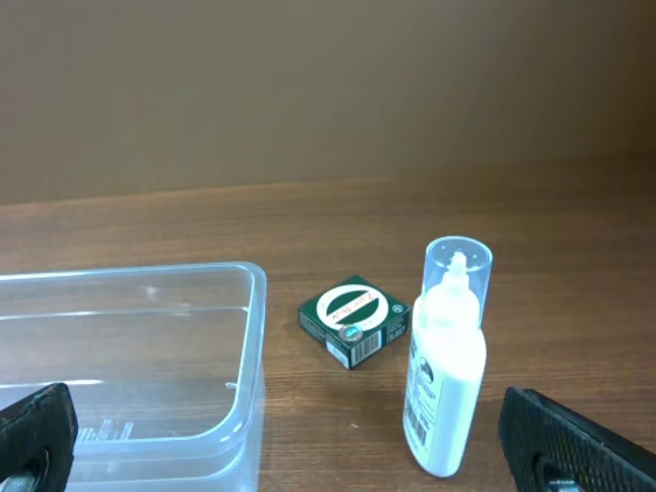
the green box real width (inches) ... 2.6
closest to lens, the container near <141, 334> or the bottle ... bottle
